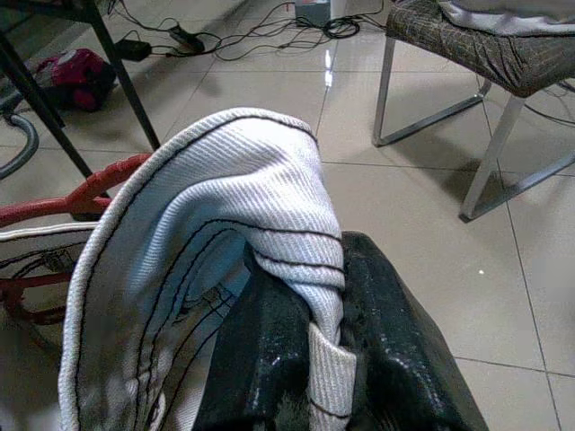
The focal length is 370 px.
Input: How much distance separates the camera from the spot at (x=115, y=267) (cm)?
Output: Close to 7 cm.
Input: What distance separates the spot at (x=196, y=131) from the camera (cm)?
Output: It's 7 cm away.
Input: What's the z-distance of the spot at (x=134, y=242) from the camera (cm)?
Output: 7 cm from the camera.
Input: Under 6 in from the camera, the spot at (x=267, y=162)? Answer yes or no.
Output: yes
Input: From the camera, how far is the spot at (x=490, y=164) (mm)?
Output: 795 mm, roughly.
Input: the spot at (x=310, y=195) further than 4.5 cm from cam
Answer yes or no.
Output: yes
